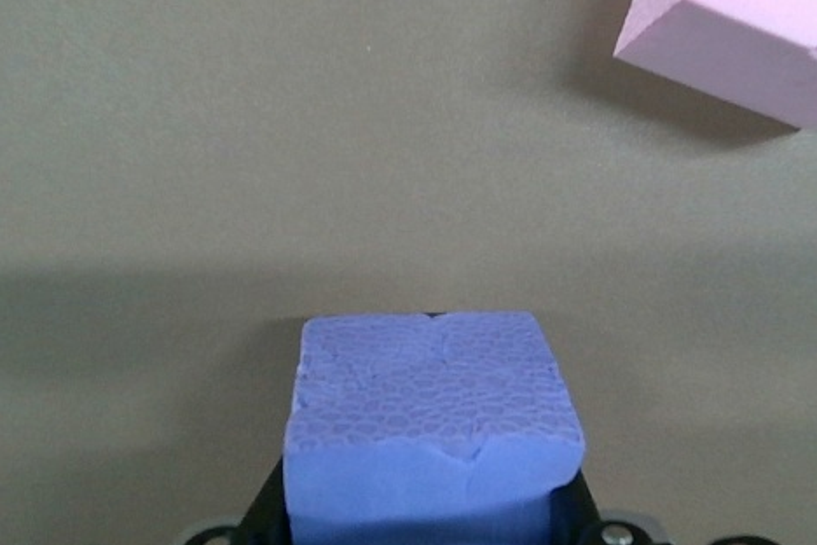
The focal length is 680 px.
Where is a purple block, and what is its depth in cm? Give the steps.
Position in the image: (433, 435)
Edge pixels: (285, 476), (571, 476)
Apparent size = 571 - 285 = 286 px
Physical size ≈ 5.6 cm
Depth = focal length · physical size / apparent size = 680 · 5.6 / 286 = 13.3 cm
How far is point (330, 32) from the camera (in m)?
0.193
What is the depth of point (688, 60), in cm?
17.2
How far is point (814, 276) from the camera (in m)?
0.202
